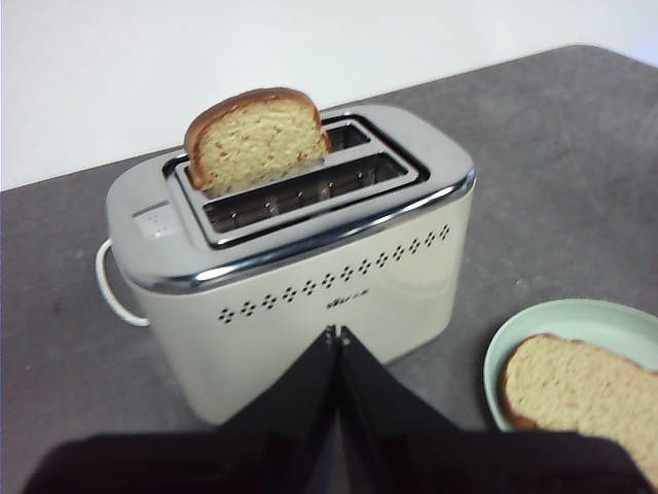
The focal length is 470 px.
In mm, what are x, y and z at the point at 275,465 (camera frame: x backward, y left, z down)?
(-61, 8, 28)

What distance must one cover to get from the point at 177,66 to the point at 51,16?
158 mm

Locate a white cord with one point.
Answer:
(109, 294)

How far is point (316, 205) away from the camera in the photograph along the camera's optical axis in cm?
30.1

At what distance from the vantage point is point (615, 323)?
0.43 m

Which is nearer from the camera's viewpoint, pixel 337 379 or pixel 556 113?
pixel 337 379

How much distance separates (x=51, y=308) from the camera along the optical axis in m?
0.49

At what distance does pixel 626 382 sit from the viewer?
0.37m

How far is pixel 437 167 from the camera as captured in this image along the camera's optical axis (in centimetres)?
32.7

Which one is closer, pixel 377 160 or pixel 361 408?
pixel 361 408

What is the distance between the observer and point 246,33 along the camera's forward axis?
0.68 metres

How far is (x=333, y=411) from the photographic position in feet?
0.38

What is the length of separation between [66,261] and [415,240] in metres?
0.44

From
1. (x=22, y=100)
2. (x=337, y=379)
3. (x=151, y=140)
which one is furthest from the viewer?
(x=151, y=140)

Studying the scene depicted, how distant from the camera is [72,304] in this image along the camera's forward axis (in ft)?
1.63

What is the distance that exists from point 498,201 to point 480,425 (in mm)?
307

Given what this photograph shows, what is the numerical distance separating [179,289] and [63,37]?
50.3 cm

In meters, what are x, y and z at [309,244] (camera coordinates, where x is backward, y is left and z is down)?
(-0.279, 0.016, -0.002)
